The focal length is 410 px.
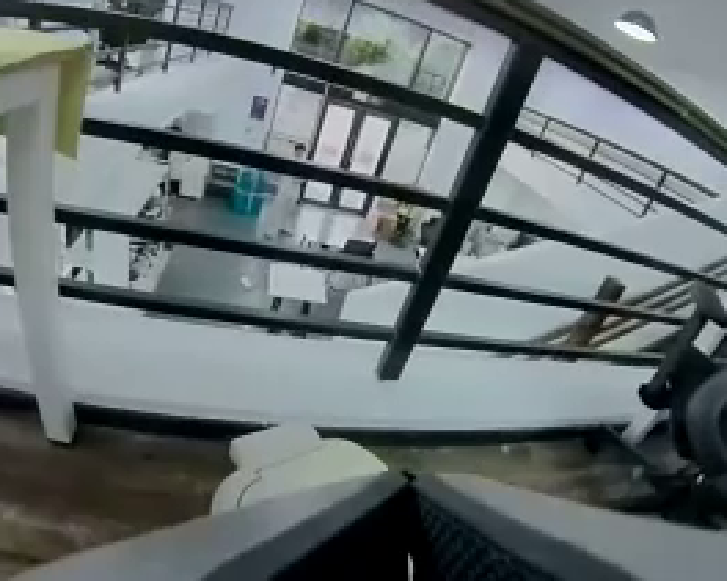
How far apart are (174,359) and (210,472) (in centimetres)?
26.8

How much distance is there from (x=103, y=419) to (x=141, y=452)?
0.361 feet

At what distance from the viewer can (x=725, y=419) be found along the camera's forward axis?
0.642 m

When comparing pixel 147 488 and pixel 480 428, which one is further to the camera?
pixel 480 428

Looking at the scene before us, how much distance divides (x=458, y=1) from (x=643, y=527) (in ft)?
2.422

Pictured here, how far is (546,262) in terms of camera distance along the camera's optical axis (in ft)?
8.687

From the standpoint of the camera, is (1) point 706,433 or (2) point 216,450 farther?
(2) point 216,450

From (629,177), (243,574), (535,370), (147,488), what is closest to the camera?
(243,574)

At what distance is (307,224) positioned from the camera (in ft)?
20.249

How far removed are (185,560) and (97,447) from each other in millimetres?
921

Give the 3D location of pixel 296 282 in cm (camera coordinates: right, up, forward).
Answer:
(-71.5, 8.5, 438.3)

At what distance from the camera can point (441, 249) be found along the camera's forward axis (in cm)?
86.0

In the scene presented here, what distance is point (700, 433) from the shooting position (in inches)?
25.92

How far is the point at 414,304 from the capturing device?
3.073 ft

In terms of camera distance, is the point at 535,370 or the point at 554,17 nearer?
the point at 554,17

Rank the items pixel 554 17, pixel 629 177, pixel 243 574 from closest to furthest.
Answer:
1. pixel 243 574
2. pixel 554 17
3. pixel 629 177

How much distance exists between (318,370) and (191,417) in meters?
0.324

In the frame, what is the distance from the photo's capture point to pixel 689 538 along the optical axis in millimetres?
59

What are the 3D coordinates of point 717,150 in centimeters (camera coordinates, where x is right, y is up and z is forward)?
(89.8, 35.2, 81.9)

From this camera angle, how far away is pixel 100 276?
3.446 m

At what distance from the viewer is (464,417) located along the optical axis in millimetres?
1044

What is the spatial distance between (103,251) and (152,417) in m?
3.183

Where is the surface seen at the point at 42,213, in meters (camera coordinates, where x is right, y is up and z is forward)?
(-0.463, 0.105, 0.518)
